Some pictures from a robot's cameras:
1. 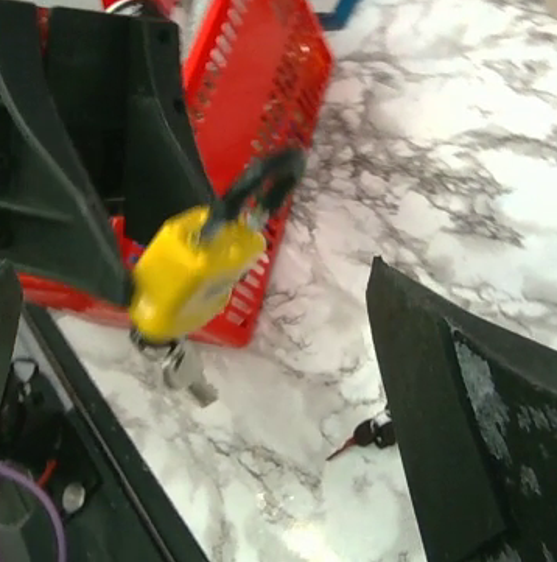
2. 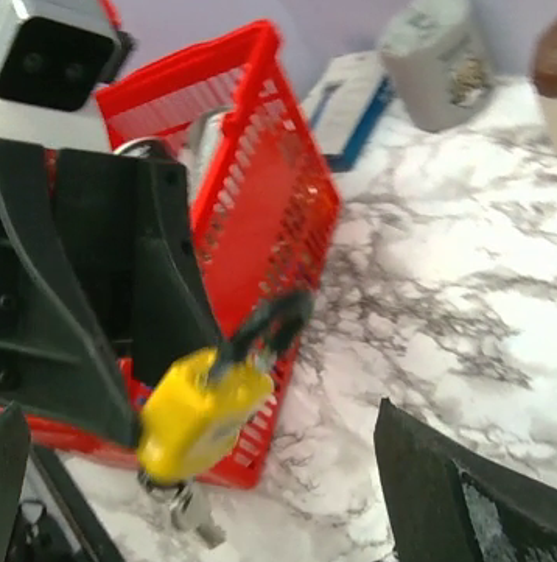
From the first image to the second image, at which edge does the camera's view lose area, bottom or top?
Bottom
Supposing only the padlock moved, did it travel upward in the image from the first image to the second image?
No
